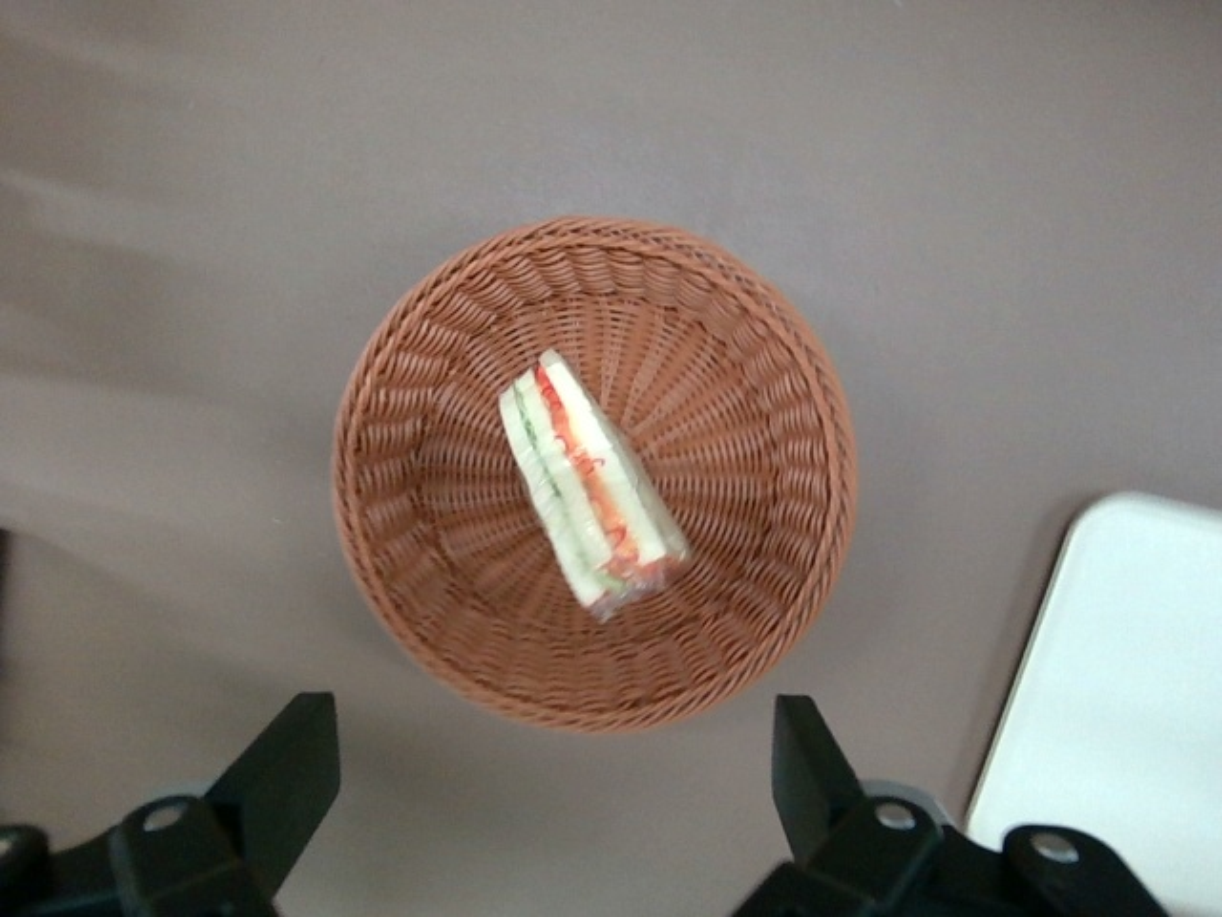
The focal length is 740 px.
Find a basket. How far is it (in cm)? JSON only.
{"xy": [764, 402], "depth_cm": 44.0}
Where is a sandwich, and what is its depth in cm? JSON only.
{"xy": [589, 488], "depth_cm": 36.6}
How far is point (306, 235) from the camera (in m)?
0.44
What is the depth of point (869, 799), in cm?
11.0
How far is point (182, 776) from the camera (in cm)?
50.8
